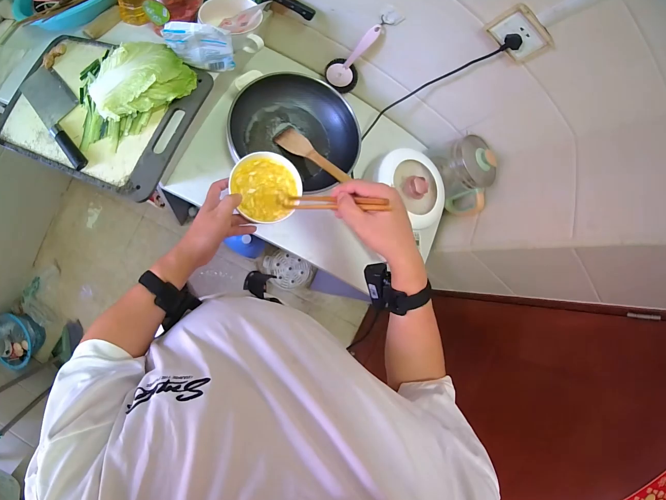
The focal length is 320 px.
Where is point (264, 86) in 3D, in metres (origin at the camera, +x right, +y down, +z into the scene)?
(-0.147, -0.387, 0.659)

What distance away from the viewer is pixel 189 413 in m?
0.21

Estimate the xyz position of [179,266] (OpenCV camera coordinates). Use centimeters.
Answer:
(-20.7, 2.1, 39.3)

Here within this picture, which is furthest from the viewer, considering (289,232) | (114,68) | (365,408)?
(289,232)

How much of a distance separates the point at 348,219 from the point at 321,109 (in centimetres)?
38.2

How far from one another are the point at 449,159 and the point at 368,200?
448 millimetres

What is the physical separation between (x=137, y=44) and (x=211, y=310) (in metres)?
0.48

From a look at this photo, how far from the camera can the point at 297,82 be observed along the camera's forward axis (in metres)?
0.64

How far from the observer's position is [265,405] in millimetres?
241

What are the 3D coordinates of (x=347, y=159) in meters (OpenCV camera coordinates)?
(0.036, -0.206, 0.698)

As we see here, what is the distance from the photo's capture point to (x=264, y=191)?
0.50 metres

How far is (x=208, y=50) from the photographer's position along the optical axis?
1.445 feet

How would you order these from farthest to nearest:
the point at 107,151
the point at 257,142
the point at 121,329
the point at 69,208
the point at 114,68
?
the point at 69,208
the point at 257,142
the point at 107,151
the point at 114,68
the point at 121,329

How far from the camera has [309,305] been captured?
142.4 centimetres

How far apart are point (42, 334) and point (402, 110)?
1.60 metres

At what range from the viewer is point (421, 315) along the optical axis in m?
0.42

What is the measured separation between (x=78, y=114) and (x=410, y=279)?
2.065 ft

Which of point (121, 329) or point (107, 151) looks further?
point (107, 151)

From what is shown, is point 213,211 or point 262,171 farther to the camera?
point 262,171

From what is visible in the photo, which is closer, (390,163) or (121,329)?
(121,329)

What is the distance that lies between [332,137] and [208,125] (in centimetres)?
28.2

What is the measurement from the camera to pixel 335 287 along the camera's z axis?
1.42 meters

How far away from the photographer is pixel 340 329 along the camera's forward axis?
57.38 inches
